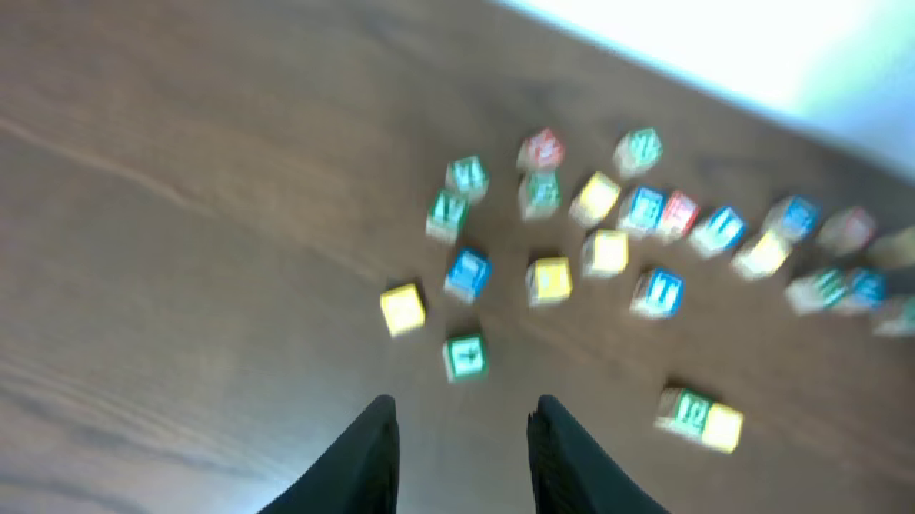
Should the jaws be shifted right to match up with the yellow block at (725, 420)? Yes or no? yes
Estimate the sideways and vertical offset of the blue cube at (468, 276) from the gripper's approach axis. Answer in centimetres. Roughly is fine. right 1cm and down 12cm
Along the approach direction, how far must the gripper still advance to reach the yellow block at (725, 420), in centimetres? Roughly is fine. 23cm
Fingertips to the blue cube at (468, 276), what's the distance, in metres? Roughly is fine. 0.31m
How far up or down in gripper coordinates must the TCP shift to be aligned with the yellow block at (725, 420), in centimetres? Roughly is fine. down 23cm
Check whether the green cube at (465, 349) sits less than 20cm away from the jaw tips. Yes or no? no
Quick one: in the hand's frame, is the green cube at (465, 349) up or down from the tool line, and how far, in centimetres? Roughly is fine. down 17cm
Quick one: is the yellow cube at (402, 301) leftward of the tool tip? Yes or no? yes
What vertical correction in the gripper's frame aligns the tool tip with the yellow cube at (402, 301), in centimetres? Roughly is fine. down 13cm
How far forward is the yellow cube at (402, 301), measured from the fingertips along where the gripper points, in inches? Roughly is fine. 10in
